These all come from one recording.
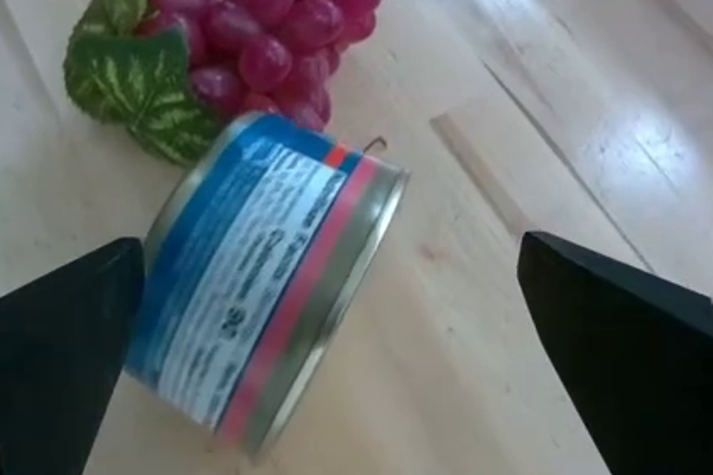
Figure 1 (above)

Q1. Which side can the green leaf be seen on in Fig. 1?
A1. left

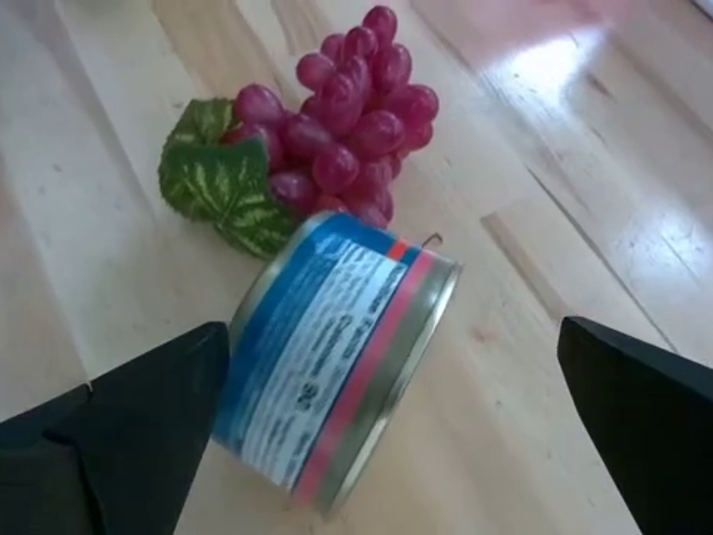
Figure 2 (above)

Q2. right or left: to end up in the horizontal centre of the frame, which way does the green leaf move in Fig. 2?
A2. right

